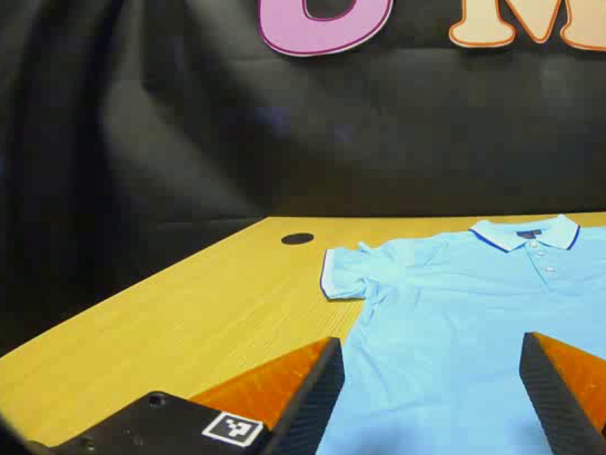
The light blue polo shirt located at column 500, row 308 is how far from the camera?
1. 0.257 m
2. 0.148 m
1

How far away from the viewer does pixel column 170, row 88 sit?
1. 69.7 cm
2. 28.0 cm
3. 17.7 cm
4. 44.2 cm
1

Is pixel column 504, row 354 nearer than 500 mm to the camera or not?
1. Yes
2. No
1

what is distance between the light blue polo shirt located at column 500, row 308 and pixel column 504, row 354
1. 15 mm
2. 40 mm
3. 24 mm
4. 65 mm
4

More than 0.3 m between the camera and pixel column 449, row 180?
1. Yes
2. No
1

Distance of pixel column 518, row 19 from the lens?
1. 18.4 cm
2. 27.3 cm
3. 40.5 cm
3

